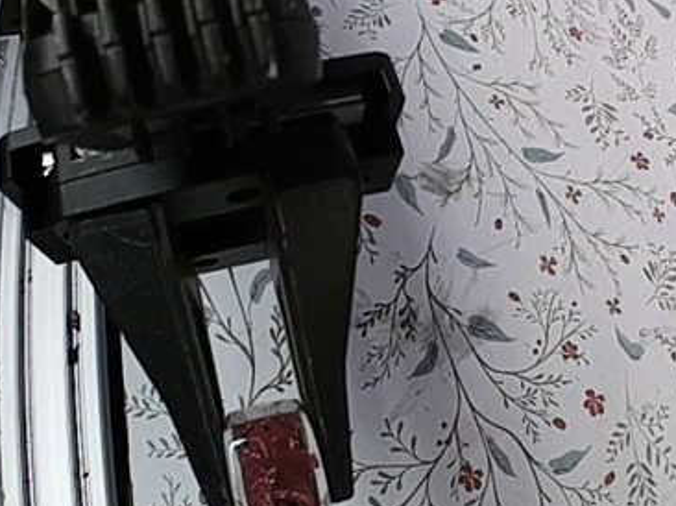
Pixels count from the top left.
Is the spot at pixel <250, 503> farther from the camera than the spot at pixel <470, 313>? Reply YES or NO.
NO.
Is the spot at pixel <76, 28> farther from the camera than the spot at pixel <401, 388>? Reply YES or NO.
NO.
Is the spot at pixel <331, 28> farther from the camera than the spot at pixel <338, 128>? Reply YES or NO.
YES.
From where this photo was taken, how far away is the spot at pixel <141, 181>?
The depth is 131 millimetres.
